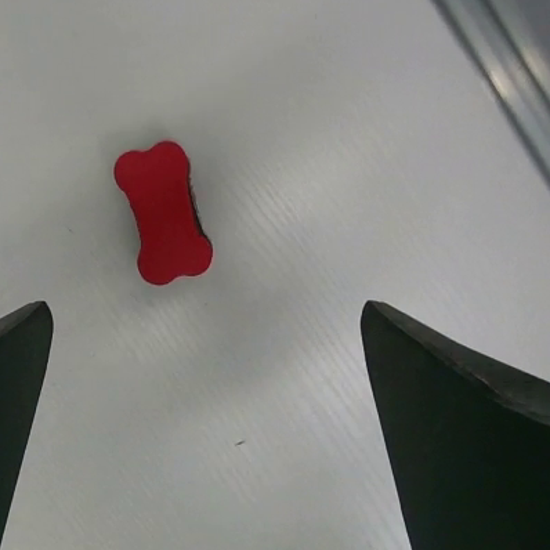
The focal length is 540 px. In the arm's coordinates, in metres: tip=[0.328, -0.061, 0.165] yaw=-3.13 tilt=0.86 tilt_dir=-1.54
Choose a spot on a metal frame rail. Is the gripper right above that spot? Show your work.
Metal frame rail: pixel (539, 94)
Going straight down, the gripper lands at: (214, 276)
Error right in the image ~ 0.185 m
Error up in the image ~ 0.104 m
Image right, in the arm's axes = (cos(yaw), sin(yaw)) = (cos(-3.13), sin(-3.13)) = (-1.000, -0.012)
Image up, in the arm's axes = (-sin(yaw), cos(yaw)) = (0.012, -1.000)
Move = error right * image right + error up * image up = 0.185 * (-1.000, -0.012) + 0.104 * (0.012, -1.000) = (-0.184, -0.106) m
Goal = tip + move = (0.328, -0.061) + (-0.184, -0.106) = (0.144, -0.167) m
Length of the move = sqrt((-0.184)**2 + (-0.106)**2) = 0.212 m
Lined up (within 0.02 m)? 0.212 >= 0.02, so no
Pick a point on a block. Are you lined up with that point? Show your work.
Block: pixel (163, 213)
Going straight down, the gripper lands at: (214, 276)
Error right in the image ~ -0.027 m
Error up in the image ~ 0.035 m
Image right, in the arm's axes = (cos(yaw), sin(yaw)) = (cos(-3.13), sin(-3.13)) = (-1.000, -0.012)
Image up, in the arm's axes = (-sin(yaw), cos(yaw)) = (0.012, -1.000)
Move = error right * image right + error up * image up = -0.027 * (-1.000, -0.012) + 0.035 * (0.012, -1.000) = (0.027, -0.035) m
Goal = tip + move = (0.328, -0.061) + (0.027, -0.035) = (0.355, -0.096) m
Length of the move = sqrt(0.027**2 + (-0.035)**2) = 0.044 m
Lined up (within 0.02 m)? 0.044 >= 0.02, so no
